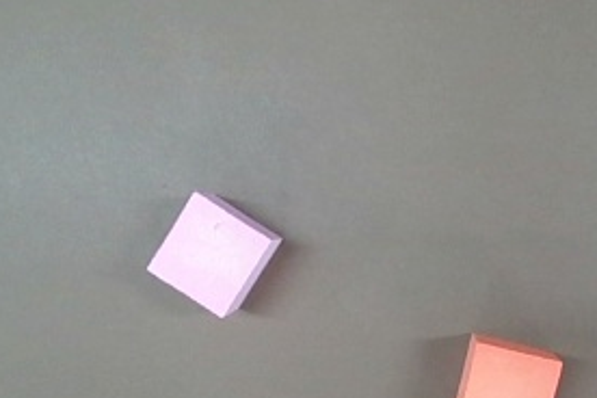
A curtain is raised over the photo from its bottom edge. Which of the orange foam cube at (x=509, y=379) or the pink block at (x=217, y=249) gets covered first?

the orange foam cube

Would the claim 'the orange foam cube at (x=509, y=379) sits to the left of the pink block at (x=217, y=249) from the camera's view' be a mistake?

yes

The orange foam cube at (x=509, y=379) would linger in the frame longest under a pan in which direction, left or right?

right

